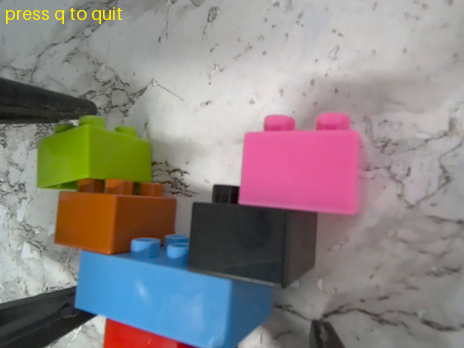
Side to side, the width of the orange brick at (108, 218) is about one inch.
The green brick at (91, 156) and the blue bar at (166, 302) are two inches apart.
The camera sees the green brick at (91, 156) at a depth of four inches.
